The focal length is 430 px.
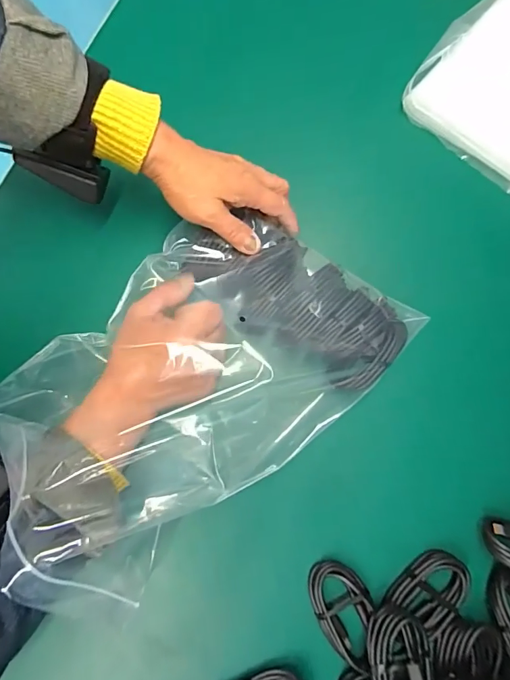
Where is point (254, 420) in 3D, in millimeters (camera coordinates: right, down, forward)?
(-1, 66, 363)

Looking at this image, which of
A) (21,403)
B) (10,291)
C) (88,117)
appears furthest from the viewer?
(10,291)

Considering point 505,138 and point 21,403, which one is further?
point 505,138

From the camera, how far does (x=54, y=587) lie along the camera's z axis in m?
0.235

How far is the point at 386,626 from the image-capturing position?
31.9 centimetres

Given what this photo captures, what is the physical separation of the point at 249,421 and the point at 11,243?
281 millimetres

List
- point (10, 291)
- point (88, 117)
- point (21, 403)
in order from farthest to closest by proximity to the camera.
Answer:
point (10, 291), point (21, 403), point (88, 117)

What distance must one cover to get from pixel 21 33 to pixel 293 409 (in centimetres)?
32.2

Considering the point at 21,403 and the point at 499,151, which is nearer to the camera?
the point at 21,403

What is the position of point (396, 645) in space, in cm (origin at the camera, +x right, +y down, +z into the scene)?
(10.4, 22.3, 32.7)

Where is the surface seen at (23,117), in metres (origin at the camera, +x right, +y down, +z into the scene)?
(-0.152, -0.146, 0.269)

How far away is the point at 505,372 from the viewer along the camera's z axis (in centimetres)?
41.0

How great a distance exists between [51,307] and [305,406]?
25.6 centimetres

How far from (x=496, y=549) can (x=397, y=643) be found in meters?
0.103

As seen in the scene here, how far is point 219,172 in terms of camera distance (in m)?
0.334

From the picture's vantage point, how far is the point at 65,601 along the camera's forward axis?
0.236 meters

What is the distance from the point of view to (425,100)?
1.423 feet

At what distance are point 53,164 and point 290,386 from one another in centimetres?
26.3

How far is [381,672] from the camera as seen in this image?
30.7cm

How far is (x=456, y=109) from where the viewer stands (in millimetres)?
437

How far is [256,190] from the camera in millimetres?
347

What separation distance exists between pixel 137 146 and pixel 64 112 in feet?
0.167

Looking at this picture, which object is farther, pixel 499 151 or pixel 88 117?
pixel 499 151
